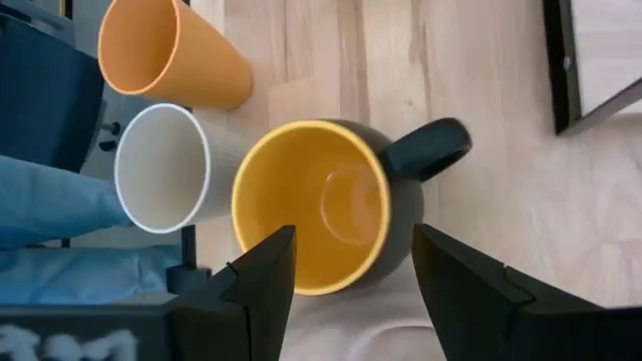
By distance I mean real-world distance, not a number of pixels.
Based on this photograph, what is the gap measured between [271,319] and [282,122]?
233 millimetres

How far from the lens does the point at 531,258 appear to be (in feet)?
0.70

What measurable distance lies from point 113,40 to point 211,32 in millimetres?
71

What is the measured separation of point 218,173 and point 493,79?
0.647ft

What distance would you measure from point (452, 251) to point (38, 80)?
4.219ft

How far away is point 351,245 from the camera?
0.24m

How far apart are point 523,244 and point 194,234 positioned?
28.5 cm

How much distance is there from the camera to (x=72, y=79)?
90.3cm

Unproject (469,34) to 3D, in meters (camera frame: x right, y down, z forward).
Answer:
(0.108, -0.107, 0.233)

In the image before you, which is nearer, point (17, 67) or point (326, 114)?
point (326, 114)

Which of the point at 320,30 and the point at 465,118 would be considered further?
the point at 320,30

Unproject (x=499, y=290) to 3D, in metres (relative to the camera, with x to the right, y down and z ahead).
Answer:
(0.034, 0.021, 0.062)

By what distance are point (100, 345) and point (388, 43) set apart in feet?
0.87

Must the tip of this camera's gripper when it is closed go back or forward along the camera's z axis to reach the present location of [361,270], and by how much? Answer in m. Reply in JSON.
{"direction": "forward", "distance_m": 0.037}

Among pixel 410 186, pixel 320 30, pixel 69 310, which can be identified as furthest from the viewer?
pixel 320 30

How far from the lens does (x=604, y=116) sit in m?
0.15

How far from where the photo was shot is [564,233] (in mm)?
206

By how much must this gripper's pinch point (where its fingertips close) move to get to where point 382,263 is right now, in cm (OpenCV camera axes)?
(2.0, 2.1, 5.1)

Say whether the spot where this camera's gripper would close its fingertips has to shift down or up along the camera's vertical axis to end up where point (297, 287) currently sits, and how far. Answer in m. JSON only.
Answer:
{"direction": "down", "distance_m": 0.032}

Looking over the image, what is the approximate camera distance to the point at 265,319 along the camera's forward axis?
69mm

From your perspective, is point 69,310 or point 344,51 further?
point 344,51

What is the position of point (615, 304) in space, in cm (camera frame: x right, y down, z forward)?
(17.9, 7.4, 19.5)

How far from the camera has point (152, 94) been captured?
224 mm

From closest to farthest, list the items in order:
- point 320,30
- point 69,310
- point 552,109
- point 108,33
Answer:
point 69,310 < point 552,109 < point 108,33 < point 320,30

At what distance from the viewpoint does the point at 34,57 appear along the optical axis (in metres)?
0.97

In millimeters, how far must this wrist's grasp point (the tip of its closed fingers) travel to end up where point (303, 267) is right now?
83

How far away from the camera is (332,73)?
273mm
